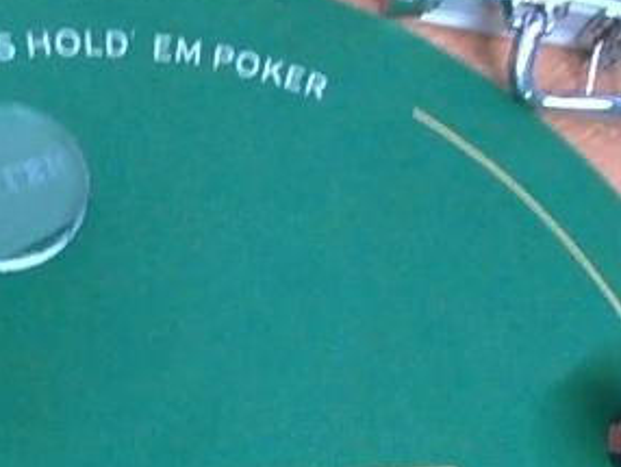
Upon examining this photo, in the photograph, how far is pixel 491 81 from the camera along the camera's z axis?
374mm

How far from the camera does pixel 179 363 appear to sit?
11.12 inches

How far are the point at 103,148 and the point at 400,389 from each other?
13.8 cm

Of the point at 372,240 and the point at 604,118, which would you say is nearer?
the point at 372,240

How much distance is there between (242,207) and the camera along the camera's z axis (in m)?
0.314

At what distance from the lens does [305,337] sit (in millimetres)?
300

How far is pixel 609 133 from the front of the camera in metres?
0.384

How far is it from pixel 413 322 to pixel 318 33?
0.422 feet

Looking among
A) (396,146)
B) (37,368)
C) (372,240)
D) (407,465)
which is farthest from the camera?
(396,146)

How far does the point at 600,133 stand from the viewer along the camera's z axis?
0.383 m

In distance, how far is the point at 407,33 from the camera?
37.3cm

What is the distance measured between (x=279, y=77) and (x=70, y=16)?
0.280 feet

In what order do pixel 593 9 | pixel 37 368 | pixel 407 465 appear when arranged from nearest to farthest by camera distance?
1. pixel 37 368
2. pixel 407 465
3. pixel 593 9

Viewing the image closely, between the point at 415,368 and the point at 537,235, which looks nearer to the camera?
the point at 415,368

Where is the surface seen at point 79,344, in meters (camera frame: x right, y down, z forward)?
(-0.077, 0.037, 0.275)

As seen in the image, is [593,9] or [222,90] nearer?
[222,90]

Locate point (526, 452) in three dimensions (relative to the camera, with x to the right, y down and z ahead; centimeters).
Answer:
(7.6, 7.8, 30.6)

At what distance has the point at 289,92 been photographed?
342 mm

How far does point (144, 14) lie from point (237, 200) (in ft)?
0.290

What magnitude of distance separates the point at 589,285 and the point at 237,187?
144 mm

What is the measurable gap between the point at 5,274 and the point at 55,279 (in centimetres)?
1.7

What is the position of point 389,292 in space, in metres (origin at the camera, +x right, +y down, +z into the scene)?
(0.029, 0.022, 0.317)

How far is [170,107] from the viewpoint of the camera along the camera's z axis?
324 millimetres
